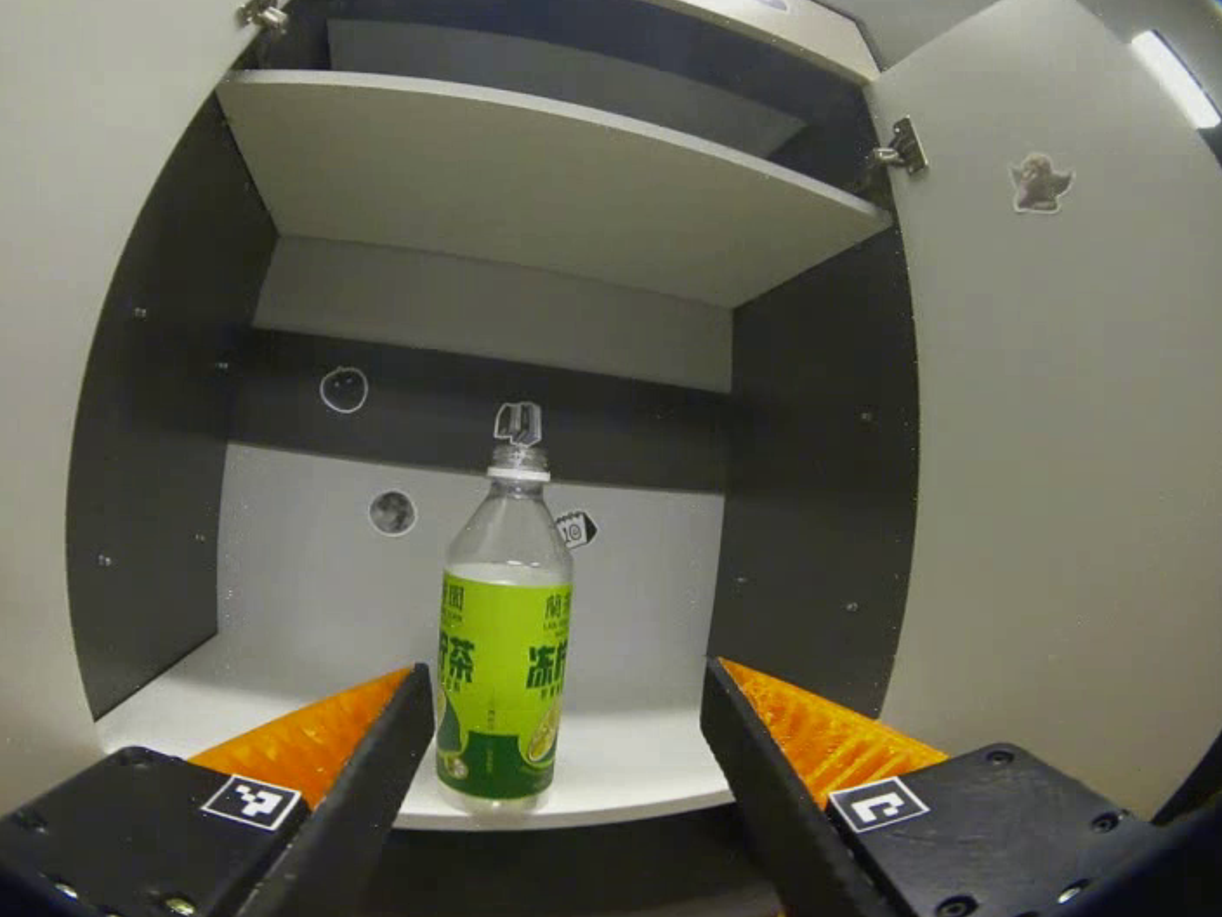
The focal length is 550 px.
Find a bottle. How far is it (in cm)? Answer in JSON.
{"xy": [504, 653], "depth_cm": 21.4}
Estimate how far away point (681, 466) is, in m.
0.533
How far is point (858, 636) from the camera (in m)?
0.327
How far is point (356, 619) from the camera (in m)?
0.441
